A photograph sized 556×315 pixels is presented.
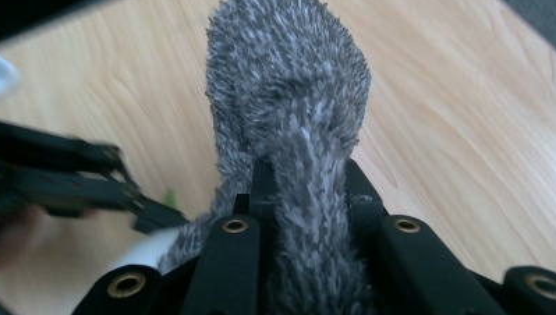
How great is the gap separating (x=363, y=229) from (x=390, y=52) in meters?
0.239

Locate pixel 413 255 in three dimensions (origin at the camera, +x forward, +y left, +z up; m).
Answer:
(0.062, -0.028, -0.020)

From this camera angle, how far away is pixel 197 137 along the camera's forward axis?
25.5 centimetres

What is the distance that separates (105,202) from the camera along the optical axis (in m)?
0.138

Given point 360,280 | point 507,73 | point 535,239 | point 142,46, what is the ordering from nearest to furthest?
1. point 360,280
2. point 535,239
3. point 507,73
4. point 142,46

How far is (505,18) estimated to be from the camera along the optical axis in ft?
0.903

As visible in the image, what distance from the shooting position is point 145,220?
14.8 centimetres

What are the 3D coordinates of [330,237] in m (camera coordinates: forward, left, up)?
(0.072, -0.013, -0.019)

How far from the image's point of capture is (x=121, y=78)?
281mm

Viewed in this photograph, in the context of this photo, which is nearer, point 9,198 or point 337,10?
point 9,198

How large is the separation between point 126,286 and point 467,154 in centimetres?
25.0

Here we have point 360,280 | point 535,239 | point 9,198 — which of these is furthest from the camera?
point 535,239

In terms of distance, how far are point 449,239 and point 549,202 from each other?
79 mm

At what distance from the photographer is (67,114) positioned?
0.271 metres

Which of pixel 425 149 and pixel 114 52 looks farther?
pixel 114 52

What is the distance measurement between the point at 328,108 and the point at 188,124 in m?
0.196

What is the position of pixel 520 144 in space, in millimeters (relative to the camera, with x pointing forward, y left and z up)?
(233, -188, 10)

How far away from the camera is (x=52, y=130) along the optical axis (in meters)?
0.267

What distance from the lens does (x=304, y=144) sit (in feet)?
0.268

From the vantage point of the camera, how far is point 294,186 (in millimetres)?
78

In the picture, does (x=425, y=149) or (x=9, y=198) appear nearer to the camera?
(x=9, y=198)

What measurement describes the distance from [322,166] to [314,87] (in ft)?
0.081

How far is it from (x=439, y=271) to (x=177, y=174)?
21.8 centimetres
